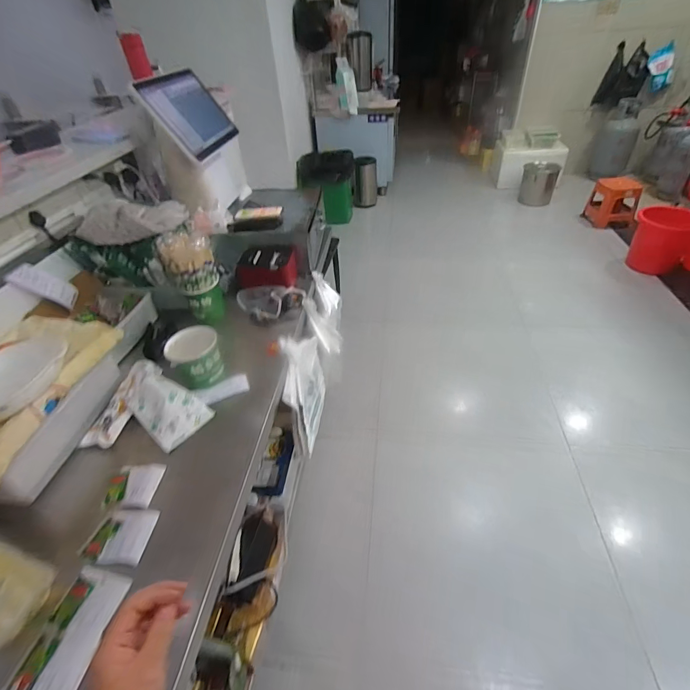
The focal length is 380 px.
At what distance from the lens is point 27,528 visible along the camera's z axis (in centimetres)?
68.8

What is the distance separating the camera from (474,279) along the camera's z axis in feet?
8.242

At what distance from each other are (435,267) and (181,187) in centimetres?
187.2

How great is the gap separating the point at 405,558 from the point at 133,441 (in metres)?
0.974

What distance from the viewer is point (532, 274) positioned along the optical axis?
98.54 inches

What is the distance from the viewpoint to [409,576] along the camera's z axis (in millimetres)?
1273

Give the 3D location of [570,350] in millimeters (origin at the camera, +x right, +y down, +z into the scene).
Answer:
(1137, 28, 1932)

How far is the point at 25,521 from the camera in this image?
0.682 m

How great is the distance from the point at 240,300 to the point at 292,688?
1.090 meters

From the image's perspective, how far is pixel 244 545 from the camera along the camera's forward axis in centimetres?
97.8

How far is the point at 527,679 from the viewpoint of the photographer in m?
1.032

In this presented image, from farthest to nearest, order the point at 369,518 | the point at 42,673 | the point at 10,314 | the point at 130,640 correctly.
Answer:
the point at 369,518, the point at 10,314, the point at 42,673, the point at 130,640

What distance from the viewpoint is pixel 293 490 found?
130.1 cm

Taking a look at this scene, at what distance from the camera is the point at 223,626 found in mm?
881

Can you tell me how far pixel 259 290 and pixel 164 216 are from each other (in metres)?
0.319

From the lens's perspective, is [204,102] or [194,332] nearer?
[194,332]

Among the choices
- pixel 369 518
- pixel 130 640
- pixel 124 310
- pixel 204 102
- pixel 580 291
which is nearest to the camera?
pixel 130 640

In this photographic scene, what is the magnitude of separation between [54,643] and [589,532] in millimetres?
1516

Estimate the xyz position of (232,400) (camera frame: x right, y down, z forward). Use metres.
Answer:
(-0.256, 0.125, 0.871)

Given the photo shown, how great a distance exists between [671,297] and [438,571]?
197.8 centimetres

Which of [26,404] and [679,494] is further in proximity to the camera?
[679,494]

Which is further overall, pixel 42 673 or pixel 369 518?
pixel 369 518

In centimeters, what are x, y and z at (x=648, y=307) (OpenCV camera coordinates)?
(163.3, -20.0, 206.1)
